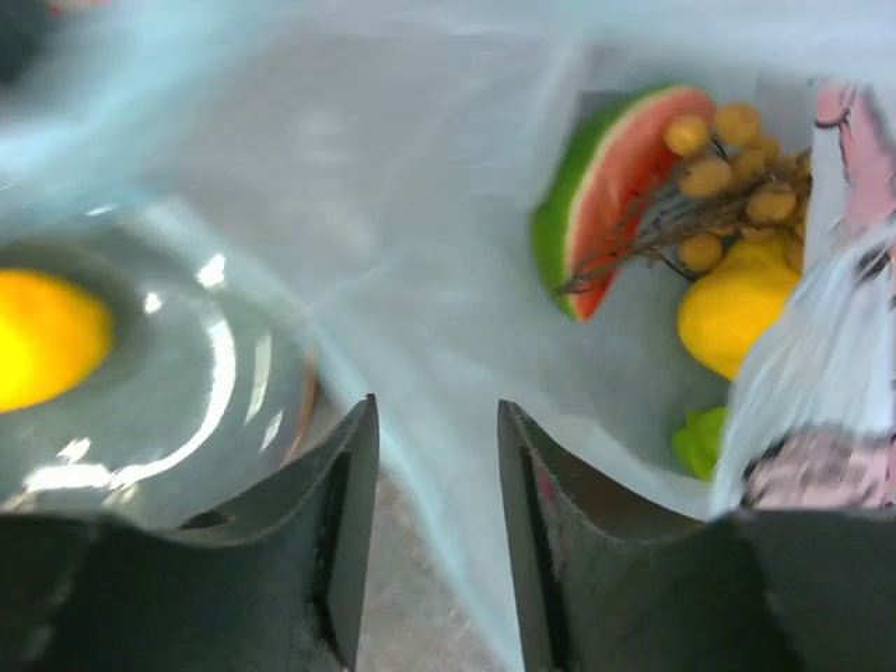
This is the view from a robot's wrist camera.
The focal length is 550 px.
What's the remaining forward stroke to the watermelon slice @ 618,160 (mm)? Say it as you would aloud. One hundred ninety-three millimetres.
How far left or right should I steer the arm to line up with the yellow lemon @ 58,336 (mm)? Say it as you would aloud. One hundred seventy-eight millimetres left.
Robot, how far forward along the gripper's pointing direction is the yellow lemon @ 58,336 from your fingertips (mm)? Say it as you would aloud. Eighty-four millimetres.
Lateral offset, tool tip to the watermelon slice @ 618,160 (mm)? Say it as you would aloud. One hundred millimetres right.
